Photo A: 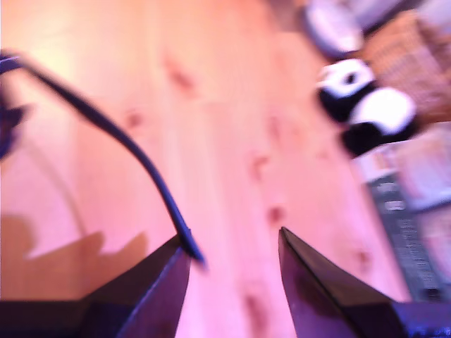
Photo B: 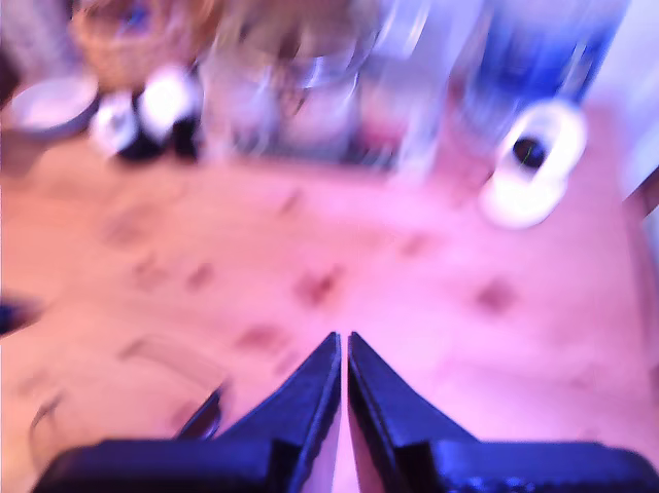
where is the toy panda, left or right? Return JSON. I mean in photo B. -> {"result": "left"}
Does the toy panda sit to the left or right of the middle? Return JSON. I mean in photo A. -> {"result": "right"}
